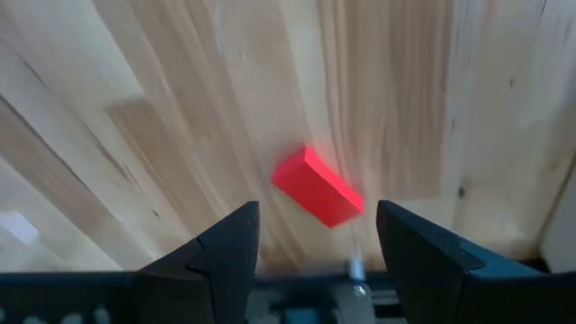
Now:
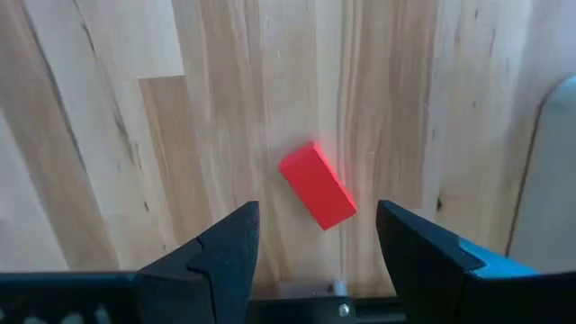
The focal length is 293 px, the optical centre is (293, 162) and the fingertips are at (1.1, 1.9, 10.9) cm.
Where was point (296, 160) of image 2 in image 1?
[288, 168]
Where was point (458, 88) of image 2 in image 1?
[488, 65]
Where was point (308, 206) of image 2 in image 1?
[308, 209]
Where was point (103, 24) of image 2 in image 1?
[46, 60]
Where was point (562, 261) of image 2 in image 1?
out of view
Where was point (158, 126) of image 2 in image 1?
[141, 150]
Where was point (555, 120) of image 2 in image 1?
out of view
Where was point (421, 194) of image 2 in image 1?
[439, 184]
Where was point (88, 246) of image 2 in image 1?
[121, 245]
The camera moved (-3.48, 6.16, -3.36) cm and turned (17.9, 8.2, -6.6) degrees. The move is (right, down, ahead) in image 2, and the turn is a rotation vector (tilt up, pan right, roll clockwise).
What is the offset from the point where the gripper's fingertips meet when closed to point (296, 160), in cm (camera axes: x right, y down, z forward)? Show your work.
Match in image 1: (288, 168)
Lens distortion: small
Corrected for the turn = (288, 168) rotated by (-17.9, -8.2, 6.6) degrees = (238, 261)
Disparity in y = 261 - 160 = 101 px
Pixels from centre = 261 - 162 = 99 px
Depth = (focal length × move down - pixels from centre × move ahead) / disparity = (293 × 6.16 - 99 × (-3.36)) / 101 = (1804.88 - (-332.64)) / 101 = 2137.52 / 101 = 21.2 cm
Right of the camera = (x - centre x) × depth / focal length = (296 - 293) × 21.2 / 293 = 0.2 cm
Down from the camera = (y - centre y) × depth / focal length = (160 - 162) × 21.2 / 293 = -0.1 cm
Offset = (right, down, depth) - fingertips = (0.2, -0.1, 21.2) - (1.1, 1.9, 10.9) = (-0.9, -2.0, 10.3) cm
If I closed now, would that point be between the fingertips? no
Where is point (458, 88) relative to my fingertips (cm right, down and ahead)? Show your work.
Match in image 1: (488, 65)
Lens distortion: small
Corrected for the turn = (488, 65) rotated by (-17.9, -8.2, 6.6) degrees = (430, 181)
Disparity in y = 181 - 88 = 93 px
Pixels from centre = 181 - 162 = 19 px
Depth = (focal length × move down - pixels from centre × move ahead) / disparity = (293 × 6.16 - 19 × (-3.36)) / 93 = (1804.88 - (-63.84)) / 93 = 1868.72 / 93 = 20.1 cm
Right of the camera = (x - centre x) × depth / focal length = (458 - 293) × 20.1 / 293 = 11.3 cm
Down from the camera = (y - centre y) × depth / focal length = (88 - 162) × 20.1 / 293 = -5.1 cm
Offset = (right, down, depth) - fingertips = (11.3, -5.1, 20.1) - (1.1, 1.9, 10.9) = (10.2, -7.0, 9.2) cm
If I closed now, would that point be between the fingertips? no
